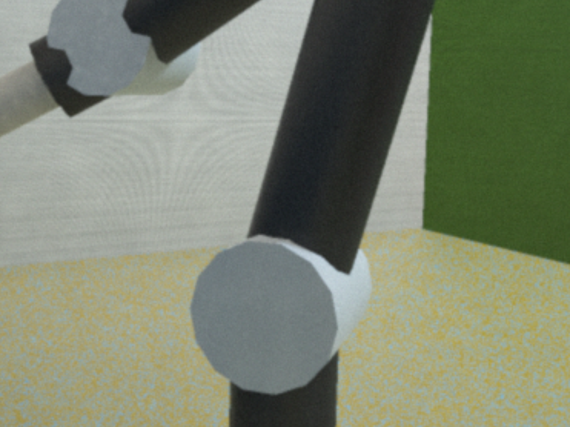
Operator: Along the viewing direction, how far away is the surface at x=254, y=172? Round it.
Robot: 150 centimeters.
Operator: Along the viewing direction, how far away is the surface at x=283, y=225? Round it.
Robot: 48 centimeters.
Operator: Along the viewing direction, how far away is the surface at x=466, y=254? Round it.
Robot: 148 centimeters.
